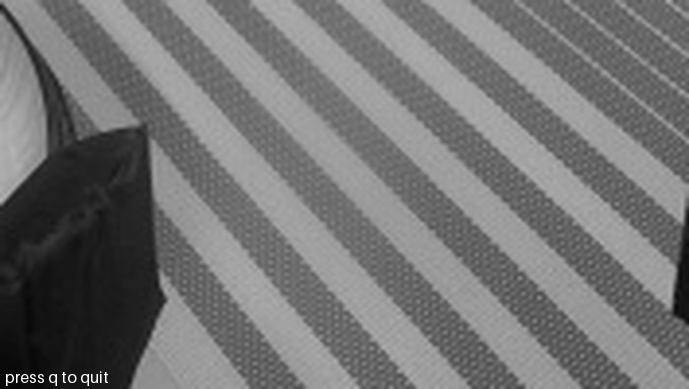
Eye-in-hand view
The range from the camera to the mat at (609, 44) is 27.7 cm.
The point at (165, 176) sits 26.4 cm from the camera.
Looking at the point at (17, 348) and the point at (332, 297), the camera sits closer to the point at (17, 348).
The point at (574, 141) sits 26.2 cm from the camera.
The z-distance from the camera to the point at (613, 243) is 24.7 cm.
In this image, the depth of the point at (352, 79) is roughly 27.6 cm.
